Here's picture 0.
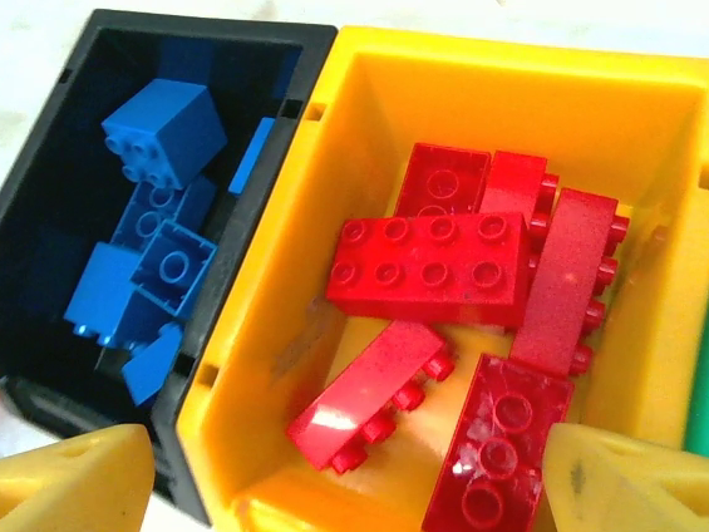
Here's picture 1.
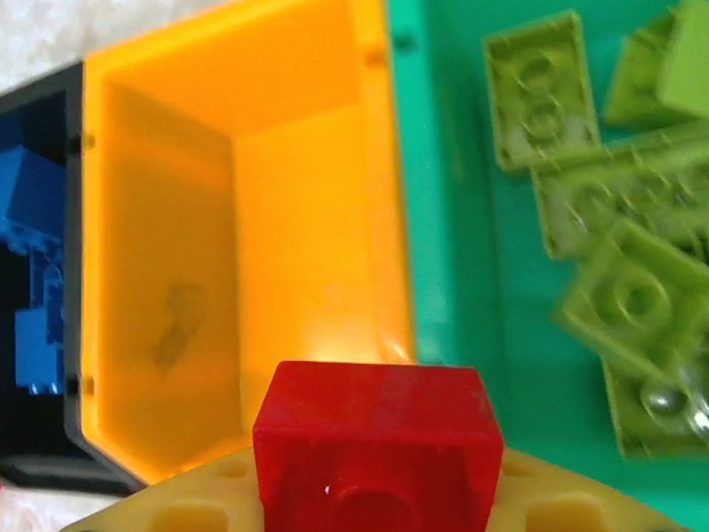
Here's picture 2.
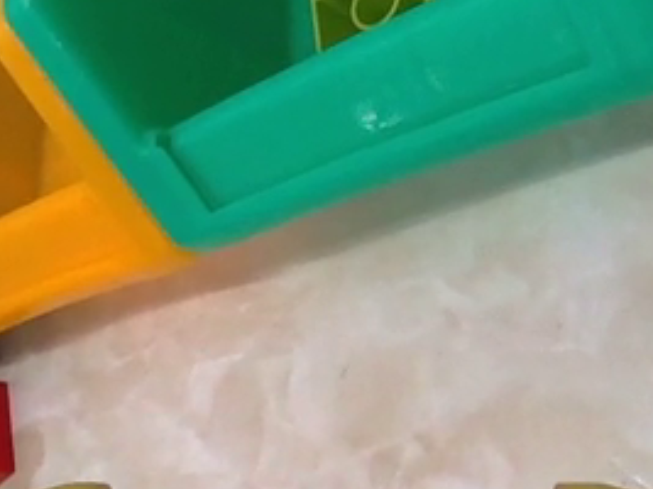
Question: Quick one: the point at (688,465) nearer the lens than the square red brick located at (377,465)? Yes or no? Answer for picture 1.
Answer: No.

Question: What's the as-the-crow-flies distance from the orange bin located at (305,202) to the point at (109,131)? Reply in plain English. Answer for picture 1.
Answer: Roughly 8.5 cm.

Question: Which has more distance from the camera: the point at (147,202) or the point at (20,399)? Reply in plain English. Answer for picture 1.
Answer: Farther: the point at (20,399)

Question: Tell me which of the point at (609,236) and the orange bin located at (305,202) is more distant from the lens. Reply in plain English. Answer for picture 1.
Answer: The orange bin located at (305,202), by depth.

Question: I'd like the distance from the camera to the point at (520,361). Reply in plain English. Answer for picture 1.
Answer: Its depth is about 19.5 cm.

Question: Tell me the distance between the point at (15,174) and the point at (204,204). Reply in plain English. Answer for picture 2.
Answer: About 14.0 cm.

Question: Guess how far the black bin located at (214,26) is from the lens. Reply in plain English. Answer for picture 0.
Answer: Around 18.9 cm.

